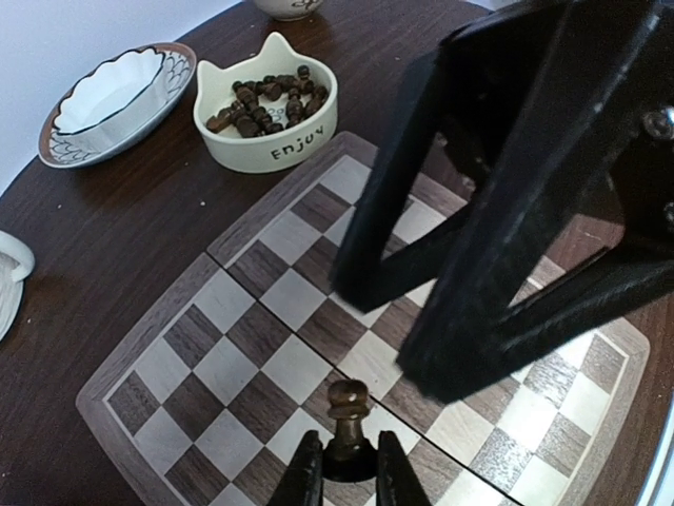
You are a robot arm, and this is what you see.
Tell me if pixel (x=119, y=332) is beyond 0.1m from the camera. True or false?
true

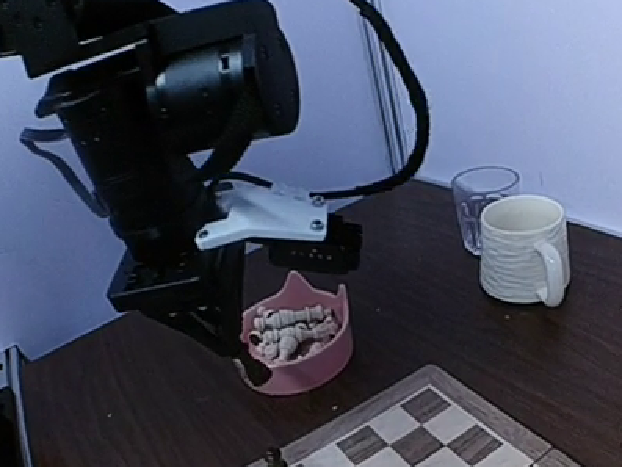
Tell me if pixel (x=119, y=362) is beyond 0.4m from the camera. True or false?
true

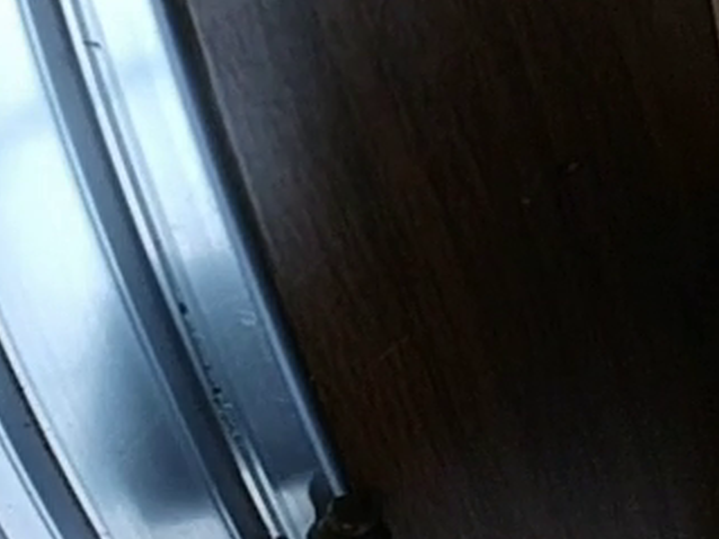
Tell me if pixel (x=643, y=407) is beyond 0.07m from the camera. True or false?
true

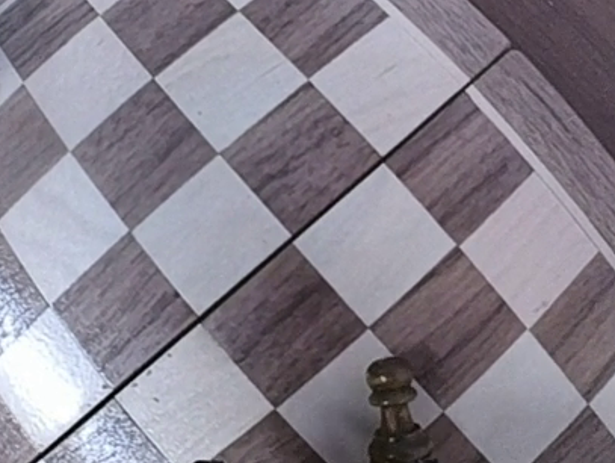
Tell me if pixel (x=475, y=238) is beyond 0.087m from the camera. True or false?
true

